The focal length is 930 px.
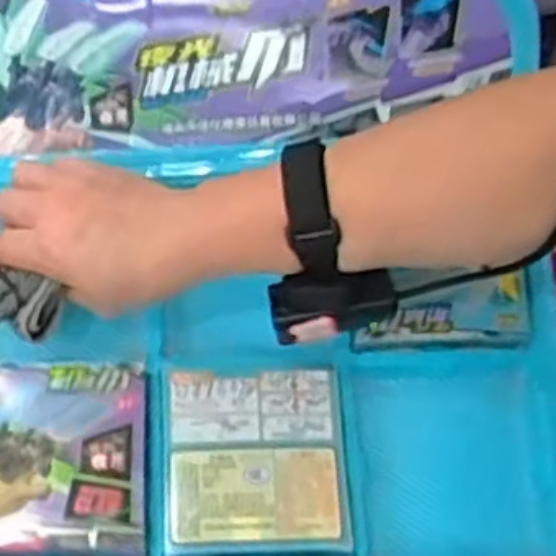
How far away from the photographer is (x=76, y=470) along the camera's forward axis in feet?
1.687

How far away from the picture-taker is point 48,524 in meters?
0.497

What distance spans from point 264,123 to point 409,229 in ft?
0.605

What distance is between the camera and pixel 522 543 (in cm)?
55.8

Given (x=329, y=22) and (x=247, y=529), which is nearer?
(x=247, y=529)

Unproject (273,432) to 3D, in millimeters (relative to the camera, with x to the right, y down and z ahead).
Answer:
(-2, 90, 536)

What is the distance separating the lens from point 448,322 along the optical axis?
1.868 feet

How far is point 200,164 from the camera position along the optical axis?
62.7 cm

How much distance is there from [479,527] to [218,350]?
19.3 cm

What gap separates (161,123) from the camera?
620 millimetres

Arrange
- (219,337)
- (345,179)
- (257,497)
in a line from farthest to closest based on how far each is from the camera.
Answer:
(219,337) → (257,497) → (345,179)

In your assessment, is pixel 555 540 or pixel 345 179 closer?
pixel 345 179

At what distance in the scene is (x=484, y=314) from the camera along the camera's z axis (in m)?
0.570

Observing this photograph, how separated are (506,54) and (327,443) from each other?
27.3 cm

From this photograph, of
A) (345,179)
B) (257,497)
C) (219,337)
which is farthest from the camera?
(219,337)

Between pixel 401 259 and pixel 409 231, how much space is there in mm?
22

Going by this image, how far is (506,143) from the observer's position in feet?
1.436

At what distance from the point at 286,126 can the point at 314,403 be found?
18.9 cm

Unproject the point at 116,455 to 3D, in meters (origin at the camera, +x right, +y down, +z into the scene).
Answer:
(-0.092, 0.101, 0.521)

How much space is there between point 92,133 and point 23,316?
0.145m

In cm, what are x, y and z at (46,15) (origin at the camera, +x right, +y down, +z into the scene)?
(-14.7, -16.6, 59.6)

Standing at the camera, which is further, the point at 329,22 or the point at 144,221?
the point at 329,22

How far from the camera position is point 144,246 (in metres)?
0.499
